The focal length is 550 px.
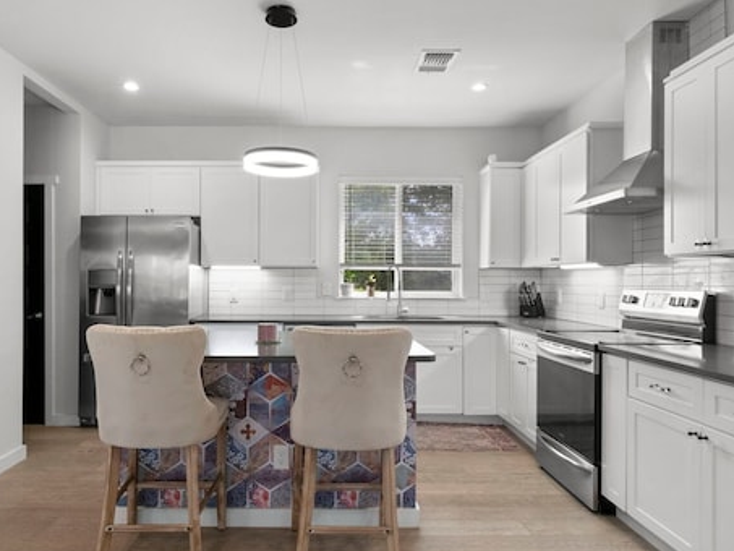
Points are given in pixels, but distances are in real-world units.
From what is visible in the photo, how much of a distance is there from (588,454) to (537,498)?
43 centimetres

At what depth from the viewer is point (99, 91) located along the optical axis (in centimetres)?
432

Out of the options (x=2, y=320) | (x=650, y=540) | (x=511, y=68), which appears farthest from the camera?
(x=511, y=68)

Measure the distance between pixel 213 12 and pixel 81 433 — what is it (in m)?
3.41

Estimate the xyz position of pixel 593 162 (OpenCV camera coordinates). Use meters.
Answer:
(1.56, -0.78, 3.97)

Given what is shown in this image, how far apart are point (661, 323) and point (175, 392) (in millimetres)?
2869

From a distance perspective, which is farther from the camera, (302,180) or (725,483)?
(302,180)

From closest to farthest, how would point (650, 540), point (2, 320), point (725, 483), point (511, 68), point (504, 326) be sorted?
point (725, 483), point (650, 540), point (2, 320), point (511, 68), point (504, 326)

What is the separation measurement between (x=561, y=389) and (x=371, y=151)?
305 cm

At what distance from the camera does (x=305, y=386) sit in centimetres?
228

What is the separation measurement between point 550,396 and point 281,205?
2.85 meters

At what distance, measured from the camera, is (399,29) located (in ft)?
11.2

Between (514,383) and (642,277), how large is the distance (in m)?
1.30

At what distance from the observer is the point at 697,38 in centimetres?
337

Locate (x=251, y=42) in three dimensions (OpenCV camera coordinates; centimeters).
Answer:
(-75, -150, 351)

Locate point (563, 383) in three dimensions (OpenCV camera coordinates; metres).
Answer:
(1.18, 0.65, 3.44)

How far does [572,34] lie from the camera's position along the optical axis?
355 cm

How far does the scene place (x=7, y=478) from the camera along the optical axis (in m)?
3.32

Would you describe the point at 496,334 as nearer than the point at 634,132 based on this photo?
No

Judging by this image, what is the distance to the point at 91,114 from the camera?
4.87m

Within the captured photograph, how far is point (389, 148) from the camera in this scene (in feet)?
18.2

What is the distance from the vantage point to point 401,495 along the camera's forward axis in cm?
284

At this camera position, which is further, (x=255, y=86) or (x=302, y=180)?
(x=302, y=180)
